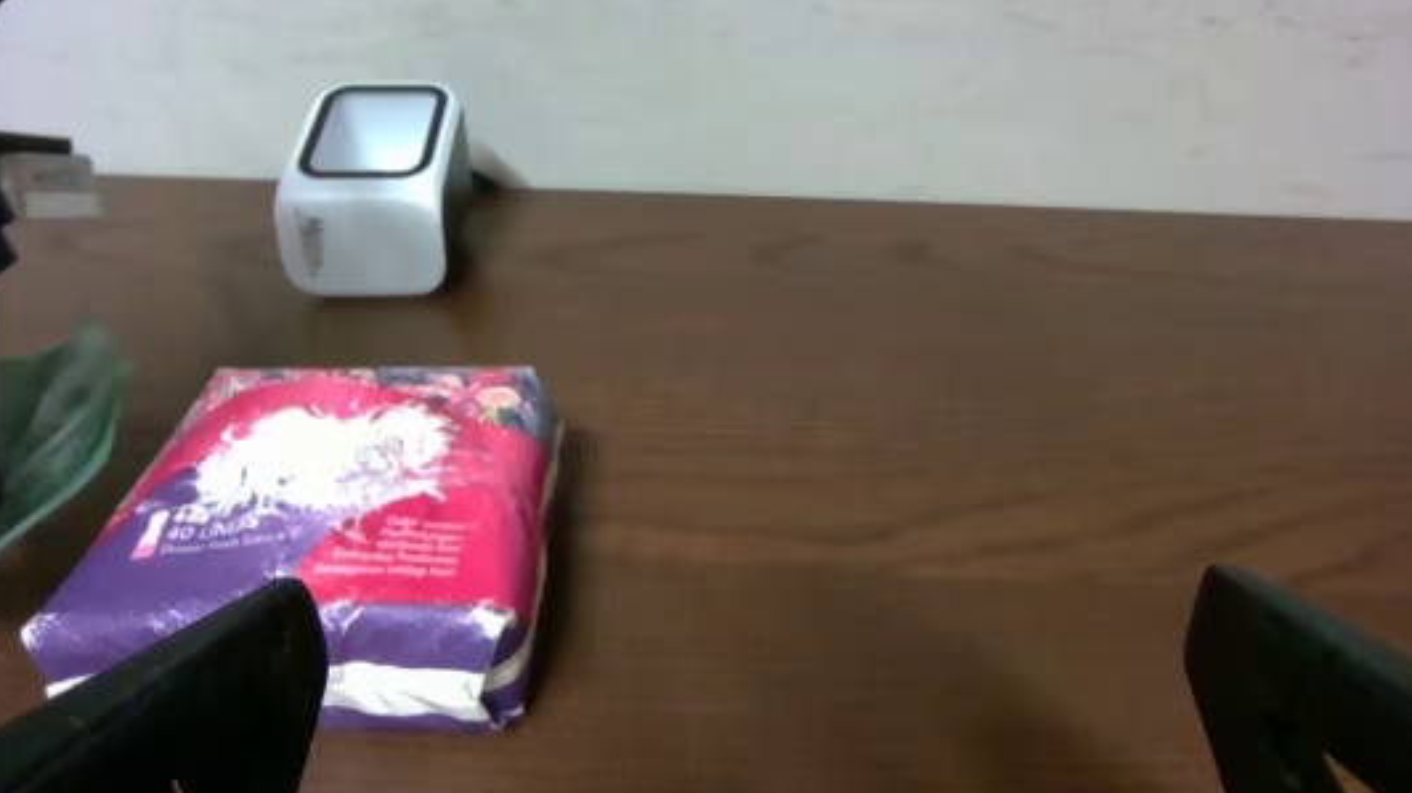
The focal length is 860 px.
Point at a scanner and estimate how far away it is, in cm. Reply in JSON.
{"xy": [380, 184], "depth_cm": 45.1}
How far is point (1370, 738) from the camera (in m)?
0.068
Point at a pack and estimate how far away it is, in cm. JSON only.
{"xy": [327, 534], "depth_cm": 24.3}
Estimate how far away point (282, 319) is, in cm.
45.6
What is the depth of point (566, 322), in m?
0.463
